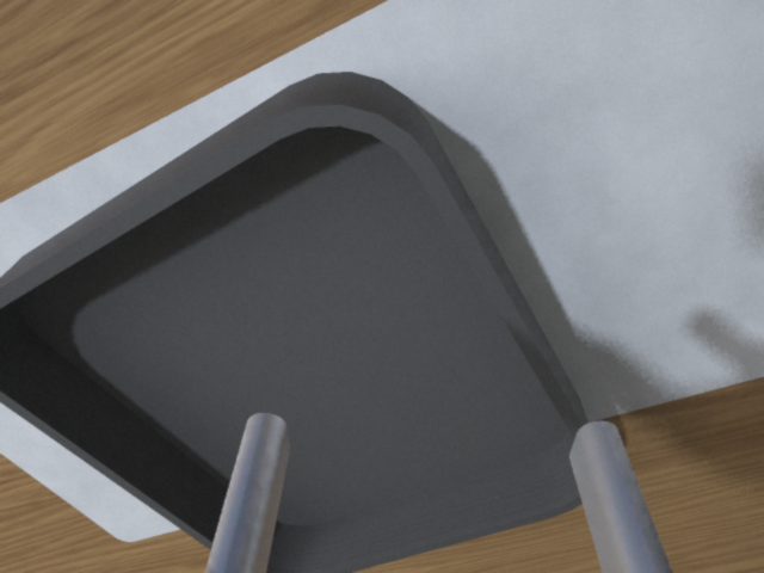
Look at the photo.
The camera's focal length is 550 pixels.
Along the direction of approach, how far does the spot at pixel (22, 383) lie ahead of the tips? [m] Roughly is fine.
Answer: around 0.12 m
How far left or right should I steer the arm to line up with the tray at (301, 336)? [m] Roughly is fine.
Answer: left by 0.06 m
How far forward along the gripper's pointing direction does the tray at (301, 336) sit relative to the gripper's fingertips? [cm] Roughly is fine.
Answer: around 15 cm
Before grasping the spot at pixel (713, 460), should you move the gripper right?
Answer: yes
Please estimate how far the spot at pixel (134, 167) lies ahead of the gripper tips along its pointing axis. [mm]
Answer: around 157 mm
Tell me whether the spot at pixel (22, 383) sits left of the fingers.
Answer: yes
